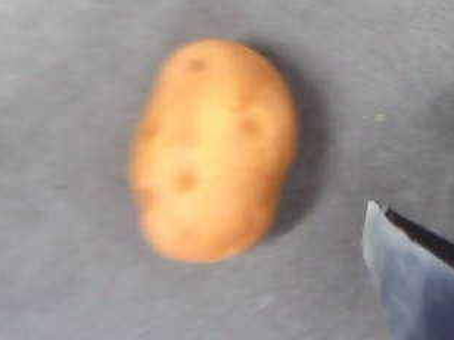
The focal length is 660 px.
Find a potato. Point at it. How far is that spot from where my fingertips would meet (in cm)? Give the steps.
Where the fingertips would meet: pixel (149, 218), depth ≈ 13.4 cm
Potato: pixel (215, 143), depth ≈ 25.1 cm
Forward = object depth - fingertip depth = 25.1 - 13.4 = 11.7 cm
Right of the fingertips ≈ 2.5 cm
Down from the fingertips ≈ -0.6 cm
Distance = √(forward² + right² + down²) = √(11.7² + 2.5² + (-0.6)²) = 12.0 cm
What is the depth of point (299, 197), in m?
0.289
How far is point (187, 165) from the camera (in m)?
0.252
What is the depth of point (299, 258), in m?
0.283
